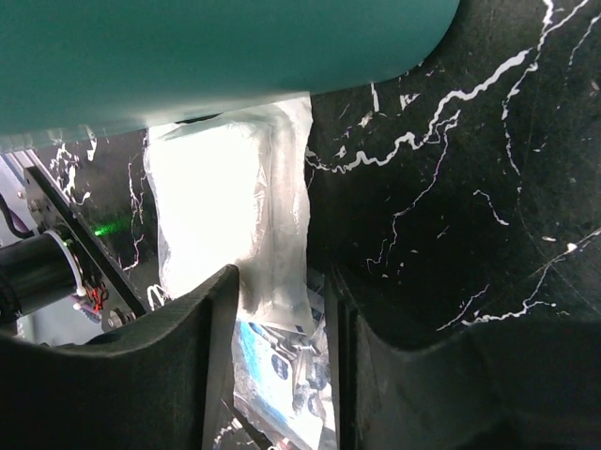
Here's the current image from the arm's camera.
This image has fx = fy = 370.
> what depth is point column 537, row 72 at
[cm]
That's 8.9 cm.
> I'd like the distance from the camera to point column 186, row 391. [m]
0.075 m.
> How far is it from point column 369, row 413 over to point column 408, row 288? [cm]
approx 7.6 cm
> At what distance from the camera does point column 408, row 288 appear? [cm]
The camera is 13.4 cm from point column 408, row 288.
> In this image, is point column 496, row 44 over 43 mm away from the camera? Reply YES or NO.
YES
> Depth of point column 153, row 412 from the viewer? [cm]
Estimated at 6.1 cm.
